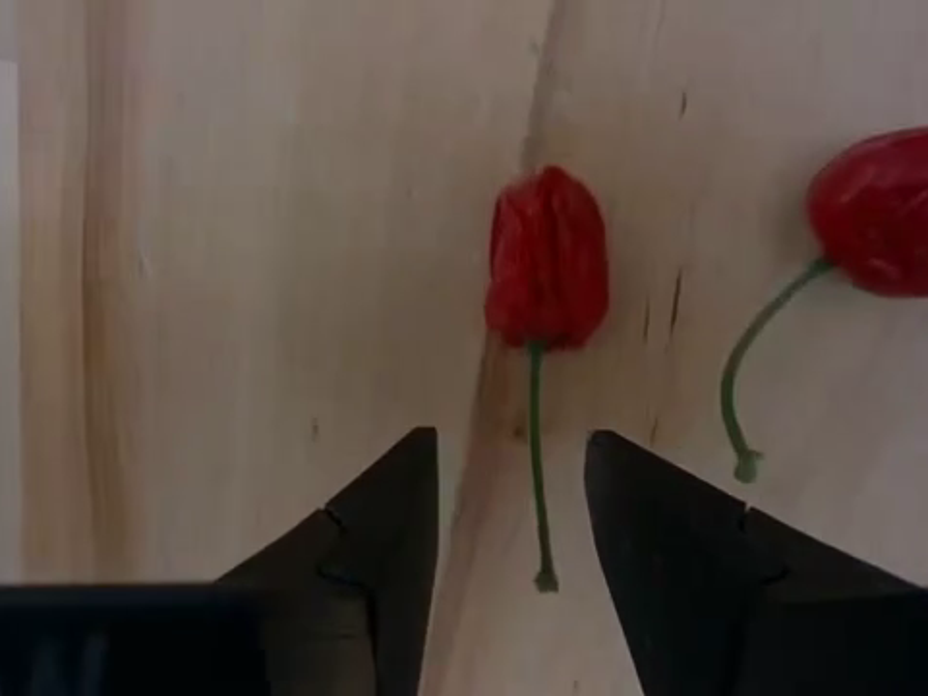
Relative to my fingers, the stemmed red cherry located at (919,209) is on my right.
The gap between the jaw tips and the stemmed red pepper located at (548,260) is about 3.5 centimetres.
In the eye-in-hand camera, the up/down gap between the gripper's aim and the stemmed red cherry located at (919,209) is 4.4 centimetres up.
